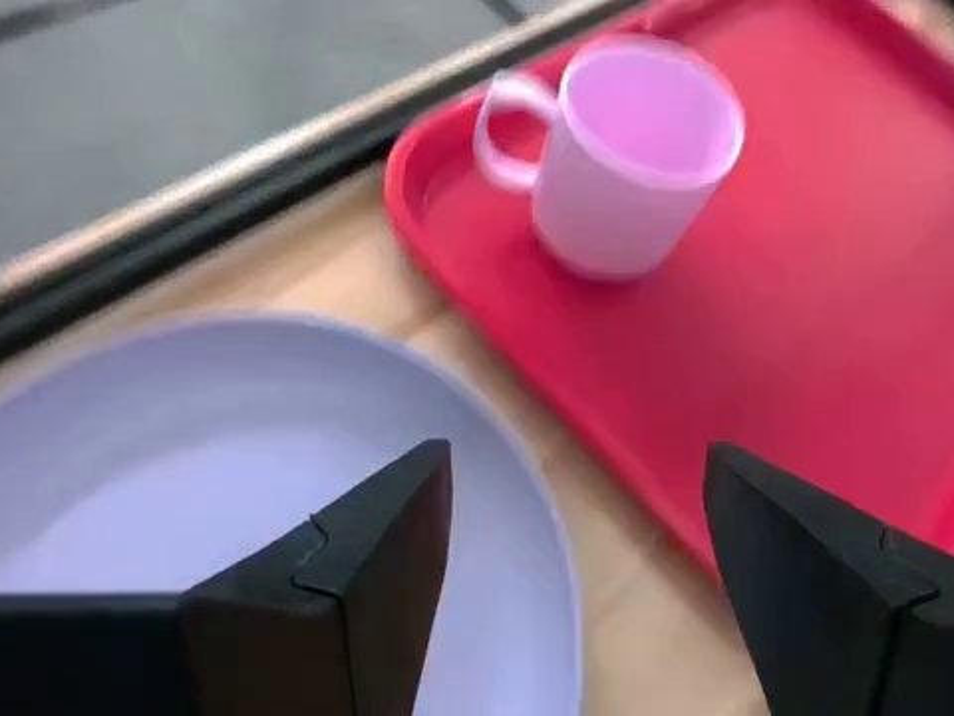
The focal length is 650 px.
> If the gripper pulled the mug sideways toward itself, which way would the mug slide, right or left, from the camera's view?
Left.
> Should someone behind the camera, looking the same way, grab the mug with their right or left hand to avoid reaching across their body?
Right.
